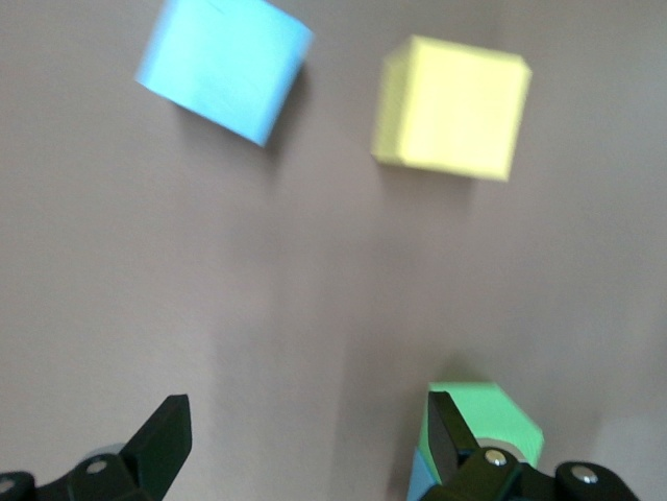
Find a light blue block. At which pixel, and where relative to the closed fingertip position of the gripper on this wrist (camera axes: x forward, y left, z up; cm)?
(224,68), offset (2.7, 4.2, 14.7)

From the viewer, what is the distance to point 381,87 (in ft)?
0.852

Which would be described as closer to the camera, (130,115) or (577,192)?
(130,115)

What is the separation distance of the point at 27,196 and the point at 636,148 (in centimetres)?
41.7

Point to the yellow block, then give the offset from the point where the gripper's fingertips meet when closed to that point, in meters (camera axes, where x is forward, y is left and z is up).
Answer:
[450, 108], offset (0.045, -0.070, 0.134)

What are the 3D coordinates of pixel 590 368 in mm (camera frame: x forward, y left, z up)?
(340, -217, -99)

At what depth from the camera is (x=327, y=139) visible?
0.264 metres

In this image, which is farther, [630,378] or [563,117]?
[630,378]

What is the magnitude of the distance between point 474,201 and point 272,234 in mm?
145

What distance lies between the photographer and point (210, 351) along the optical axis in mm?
287

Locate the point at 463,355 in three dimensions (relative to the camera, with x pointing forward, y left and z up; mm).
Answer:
(319, -101, -82)

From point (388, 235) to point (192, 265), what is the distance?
0.136 m

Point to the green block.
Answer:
[490,419]

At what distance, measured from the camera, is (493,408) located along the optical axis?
0.296 metres

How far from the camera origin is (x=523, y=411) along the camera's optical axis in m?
0.341

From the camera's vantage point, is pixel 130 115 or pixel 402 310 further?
pixel 402 310

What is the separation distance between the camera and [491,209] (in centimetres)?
29.1

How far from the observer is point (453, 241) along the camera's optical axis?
0.964 feet

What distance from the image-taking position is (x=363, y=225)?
281mm

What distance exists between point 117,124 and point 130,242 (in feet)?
0.241
